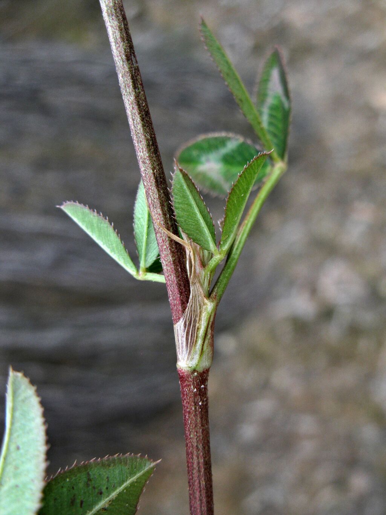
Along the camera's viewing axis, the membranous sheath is 1.8 inches out.
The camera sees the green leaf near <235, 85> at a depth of 2.3 inches.
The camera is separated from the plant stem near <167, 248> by 1.8 inches.
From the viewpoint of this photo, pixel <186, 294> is 1.9 inches away.
